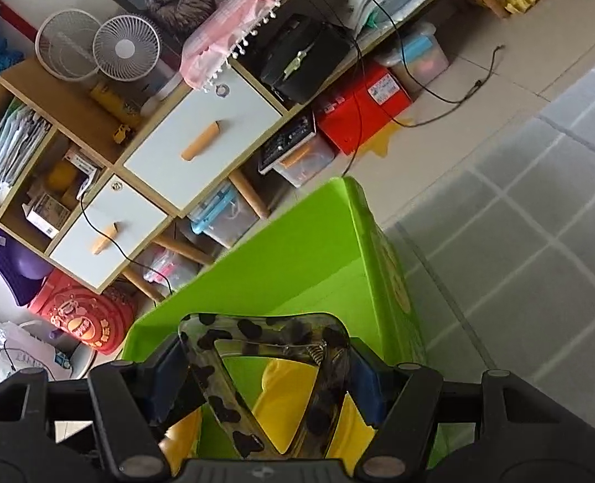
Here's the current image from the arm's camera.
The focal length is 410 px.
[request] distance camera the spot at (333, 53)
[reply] 83.7 cm
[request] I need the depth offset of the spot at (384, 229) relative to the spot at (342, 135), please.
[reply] -67.7 cm
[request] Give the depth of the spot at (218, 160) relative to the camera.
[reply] 97.0 cm
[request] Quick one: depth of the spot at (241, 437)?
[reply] 11.1 cm
